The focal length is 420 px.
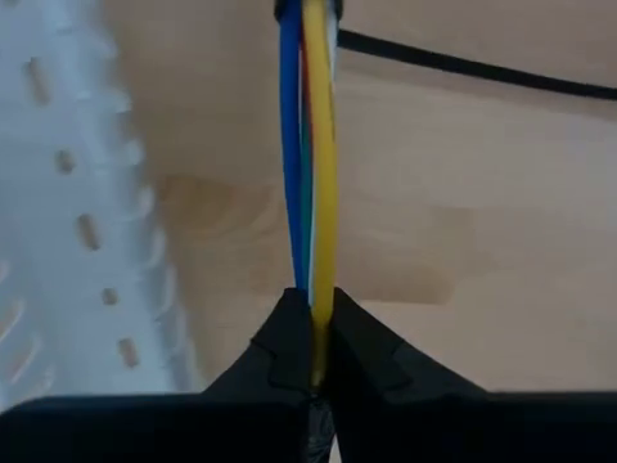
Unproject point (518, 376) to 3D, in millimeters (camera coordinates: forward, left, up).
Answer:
(212, -104, -72)

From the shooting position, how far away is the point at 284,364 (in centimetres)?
6.6

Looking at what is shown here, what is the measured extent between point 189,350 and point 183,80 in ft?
0.321

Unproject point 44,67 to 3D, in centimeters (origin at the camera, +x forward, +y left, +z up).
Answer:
(11.8, 7.8, 4.9)

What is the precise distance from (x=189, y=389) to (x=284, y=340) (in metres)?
0.105

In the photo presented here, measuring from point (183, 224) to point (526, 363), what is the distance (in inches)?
7.03

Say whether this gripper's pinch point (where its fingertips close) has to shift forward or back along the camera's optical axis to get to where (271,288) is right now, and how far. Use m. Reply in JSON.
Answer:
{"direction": "forward", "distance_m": 0.049}

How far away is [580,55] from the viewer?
165 millimetres

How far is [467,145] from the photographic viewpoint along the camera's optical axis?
0.538 ft

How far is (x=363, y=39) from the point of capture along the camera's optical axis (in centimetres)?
14.1

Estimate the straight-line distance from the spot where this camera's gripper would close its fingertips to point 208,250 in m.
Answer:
0.056

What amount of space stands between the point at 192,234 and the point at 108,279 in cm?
3.3

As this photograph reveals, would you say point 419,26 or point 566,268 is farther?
point 566,268

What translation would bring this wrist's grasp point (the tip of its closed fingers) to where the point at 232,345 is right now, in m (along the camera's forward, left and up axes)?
(0.052, 0.033, -0.024)

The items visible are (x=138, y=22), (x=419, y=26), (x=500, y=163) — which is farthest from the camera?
(x=500, y=163)

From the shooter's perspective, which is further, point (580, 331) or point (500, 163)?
point (580, 331)

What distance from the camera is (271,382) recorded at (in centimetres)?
6.0

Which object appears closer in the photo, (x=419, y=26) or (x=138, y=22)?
(x=138, y=22)

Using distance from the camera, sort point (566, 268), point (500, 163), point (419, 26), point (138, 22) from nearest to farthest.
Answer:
1. point (138, 22)
2. point (419, 26)
3. point (500, 163)
4. point (566, 268)

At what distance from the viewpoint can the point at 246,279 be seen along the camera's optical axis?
0.155 metres

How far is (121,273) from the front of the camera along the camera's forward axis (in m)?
0.142

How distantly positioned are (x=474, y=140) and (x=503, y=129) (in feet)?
0.041

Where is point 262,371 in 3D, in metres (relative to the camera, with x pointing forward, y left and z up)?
(0.064, 0.007, -0.022)

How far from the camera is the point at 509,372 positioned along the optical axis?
8.27 inches

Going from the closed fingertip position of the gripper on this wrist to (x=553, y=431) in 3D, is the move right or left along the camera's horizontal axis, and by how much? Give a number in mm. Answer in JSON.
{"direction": "right", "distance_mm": 19}

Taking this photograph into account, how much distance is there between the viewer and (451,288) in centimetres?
18.4

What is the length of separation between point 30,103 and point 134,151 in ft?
0.107
